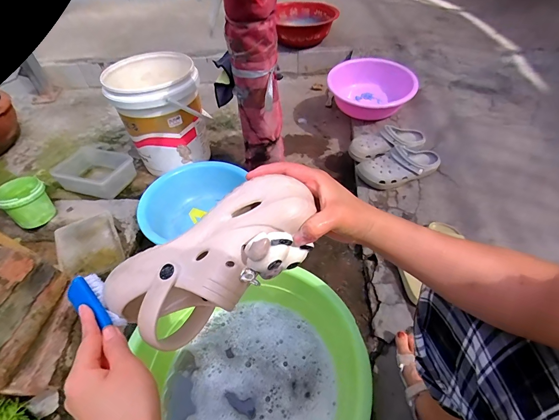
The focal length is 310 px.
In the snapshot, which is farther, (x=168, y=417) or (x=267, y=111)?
(x=267, y=111)

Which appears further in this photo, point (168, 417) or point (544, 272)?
point (168, 417)

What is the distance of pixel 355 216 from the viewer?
1.044ft

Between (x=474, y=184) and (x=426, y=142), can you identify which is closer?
(x=474, y=184)

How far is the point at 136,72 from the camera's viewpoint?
4.059 feet

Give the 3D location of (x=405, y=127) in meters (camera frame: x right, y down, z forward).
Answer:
(0.575, -0.377, 1.422)

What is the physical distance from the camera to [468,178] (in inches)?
43.99

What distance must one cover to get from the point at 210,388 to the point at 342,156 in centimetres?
99.7

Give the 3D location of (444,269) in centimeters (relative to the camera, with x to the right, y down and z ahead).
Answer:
(17.0, 6.1, 32.2)

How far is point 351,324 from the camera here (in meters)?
0.624

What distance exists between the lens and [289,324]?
2.504 ft

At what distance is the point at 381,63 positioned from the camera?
5.195ft

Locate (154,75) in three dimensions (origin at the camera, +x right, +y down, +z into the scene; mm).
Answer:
(-501, -538, 1248)

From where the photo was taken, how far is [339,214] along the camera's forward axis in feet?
1.006

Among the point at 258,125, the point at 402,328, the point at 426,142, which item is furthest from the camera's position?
the point at 426,142

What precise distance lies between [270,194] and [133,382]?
198 millimetres

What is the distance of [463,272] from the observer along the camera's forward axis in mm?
316

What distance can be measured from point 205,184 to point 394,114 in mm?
928

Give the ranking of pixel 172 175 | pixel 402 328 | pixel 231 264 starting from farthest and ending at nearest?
pixel 172 175 → pixel 402 328 → pixel 231 264

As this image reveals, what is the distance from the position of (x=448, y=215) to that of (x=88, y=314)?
103.2 centimetres

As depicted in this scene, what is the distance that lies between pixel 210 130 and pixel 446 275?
1.394m

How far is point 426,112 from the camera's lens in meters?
1.467

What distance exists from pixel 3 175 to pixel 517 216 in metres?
1.957
